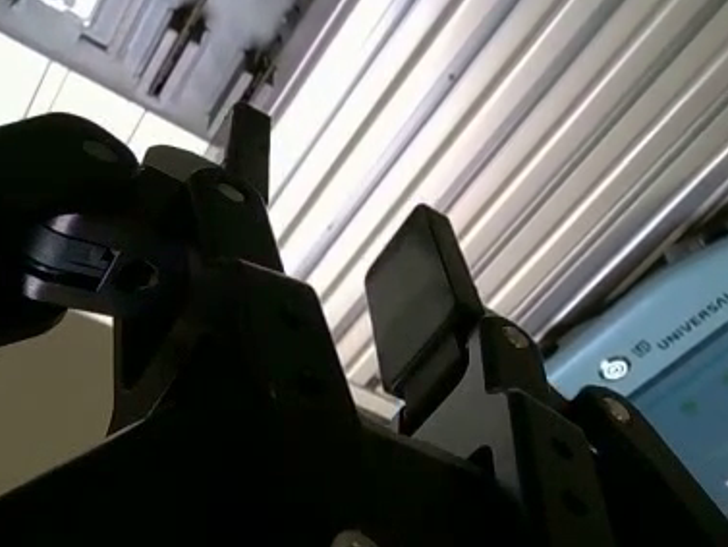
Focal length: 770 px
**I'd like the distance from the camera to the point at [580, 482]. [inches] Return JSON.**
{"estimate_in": 3.5}

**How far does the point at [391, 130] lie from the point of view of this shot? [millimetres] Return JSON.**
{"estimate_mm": 368}

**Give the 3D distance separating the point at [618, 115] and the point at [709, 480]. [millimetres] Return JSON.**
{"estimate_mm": 251}

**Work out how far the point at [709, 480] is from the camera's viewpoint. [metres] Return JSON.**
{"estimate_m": 0.495}

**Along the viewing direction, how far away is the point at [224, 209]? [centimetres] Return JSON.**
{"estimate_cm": 10.4}

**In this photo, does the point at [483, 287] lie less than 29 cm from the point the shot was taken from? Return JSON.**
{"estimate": false}

